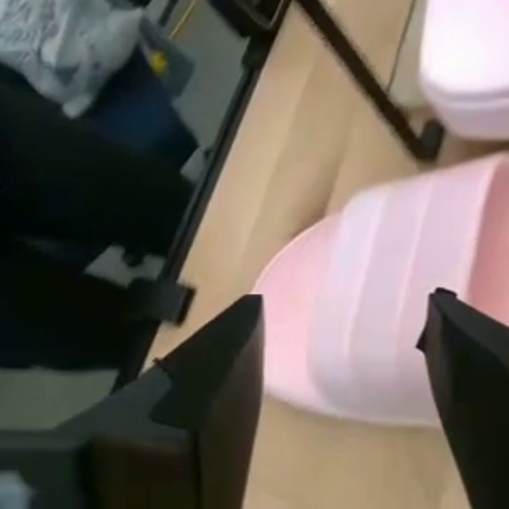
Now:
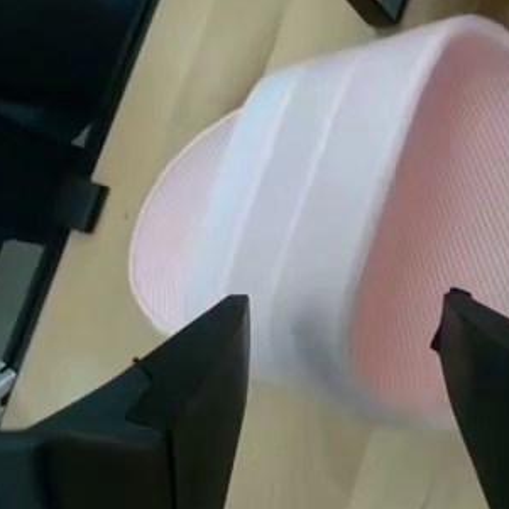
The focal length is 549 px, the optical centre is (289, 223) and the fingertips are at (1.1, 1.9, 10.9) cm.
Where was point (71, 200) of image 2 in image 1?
[162, 298]
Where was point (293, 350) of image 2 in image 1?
[415, 393]
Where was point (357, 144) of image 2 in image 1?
[446, 234]
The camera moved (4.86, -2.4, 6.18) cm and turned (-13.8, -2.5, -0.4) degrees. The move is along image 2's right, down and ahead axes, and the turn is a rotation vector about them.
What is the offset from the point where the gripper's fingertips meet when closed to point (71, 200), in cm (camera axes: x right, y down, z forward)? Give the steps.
Same point in image 1: (162, 298)
Lens distortion: small
Without the rotation = (162, 298) rotated by (13.8, 2.5, 0.4) degrees = (187, 164)
Shift in x = 187 - 71 = 116 px
Pixels from centre = 187 - 289 = -102 px
Depth = (focal length * move right - pixels from centre * move ahead) / shift = (549 * 4.86 - (-102) * 6.18) / 116 = (2668.14 - (-630.36)) / 116 = 3298.5 / 116 = 28.4 cm
Right of the camera = (x - centre x) * depth / focal length = (71 - 289) * 28.4 / 549 = -11.3 cm
Down from the camera = (y - centre y) * depth / focal length = (200 - 223) * 28.4 / 549 = -1.2 cm
Offset = (right, down, depth) - fingertips = (-11.3, -1.2, 28.4) - (1.1, 1.9, 10.9) = (-12.4, -3.1, 17.5) cm
Would the fingertips close on that exact spot? no
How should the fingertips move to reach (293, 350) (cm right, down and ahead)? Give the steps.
Same point in image 1: (415, 393)
Lens distortion: small
Without the rotation = (415, 393) rotated by (13.8, 2.5, 0.4) degrees = (434, 258)
Shift in x = 434 - 293 = 141 px
Pixels from centre = 434 - 289 = 145 px
Depth = (focal length * move right - pixels from centre * move ahead) / shift = (549 * 4.86 - 145 * 6.18) / 141 = (2668.14 - 896.1) / 141 = 1772.04 / 141 = 12.6 cm
Right of the camera = (x - centre x) * depth / focal length = (293 - 289) * 12.6 / 549 = 0.1 cm
Down from the camera = (y - centre y) * depth / focal length = (350 - 223) * 12.6 / 549 = 2.9 cm
Offset = (right, down, depth) - fingertips = (0.1, 2.9, 12.6) - (1.1, 1.9, 10.9) = (-1.0, 1.0, 1.7) cm
Would the fingertips close on that exact spot? maybe
